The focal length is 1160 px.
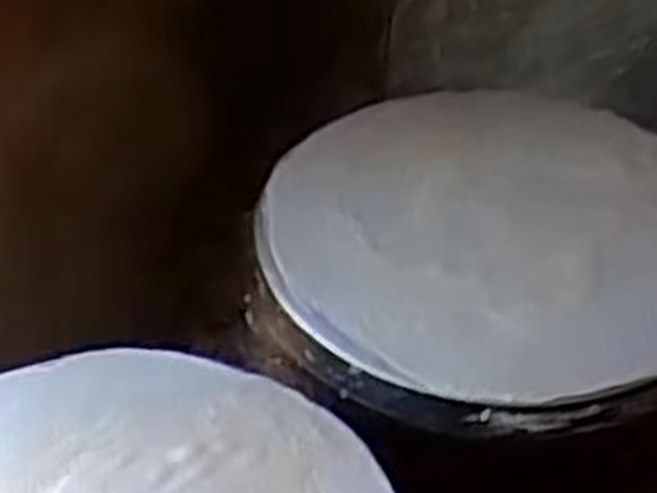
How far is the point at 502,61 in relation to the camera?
59.63 inches

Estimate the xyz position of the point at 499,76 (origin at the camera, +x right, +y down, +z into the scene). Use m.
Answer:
(0.225, -0.224, 1.529)

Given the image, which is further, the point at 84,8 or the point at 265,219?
the point at 84,8

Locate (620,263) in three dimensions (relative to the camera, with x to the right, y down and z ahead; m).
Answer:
(0.223, 0.013, 0.876)

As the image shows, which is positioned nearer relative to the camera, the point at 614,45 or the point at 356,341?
the point at 356,341

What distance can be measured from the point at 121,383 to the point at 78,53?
2.076 ft

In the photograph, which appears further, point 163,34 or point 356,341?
point 163,34

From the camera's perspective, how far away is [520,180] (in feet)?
3.107

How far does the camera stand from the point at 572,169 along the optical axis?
95.7 centimetres

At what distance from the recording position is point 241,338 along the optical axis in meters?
1.458

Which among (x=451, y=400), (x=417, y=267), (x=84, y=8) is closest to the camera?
(x=451, y=400)

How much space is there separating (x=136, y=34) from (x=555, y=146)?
0.568 metres

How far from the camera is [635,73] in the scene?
1468 mm

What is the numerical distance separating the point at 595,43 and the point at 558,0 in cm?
7.6

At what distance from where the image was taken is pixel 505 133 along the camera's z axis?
1.004 m

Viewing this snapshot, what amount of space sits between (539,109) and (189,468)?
0.499 metres

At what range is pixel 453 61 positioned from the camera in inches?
59.59

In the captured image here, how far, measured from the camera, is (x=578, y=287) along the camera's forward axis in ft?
2.821

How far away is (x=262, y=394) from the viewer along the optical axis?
78.1 cm

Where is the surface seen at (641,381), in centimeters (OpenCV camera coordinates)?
(21.7, 9.3, 79.0)

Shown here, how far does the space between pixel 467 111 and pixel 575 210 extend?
17.0cm

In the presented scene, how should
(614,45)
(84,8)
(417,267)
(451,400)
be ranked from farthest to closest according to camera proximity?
(614,45) → (84,8) → (417,267) → (451,400)

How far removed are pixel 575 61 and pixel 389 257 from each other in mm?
710
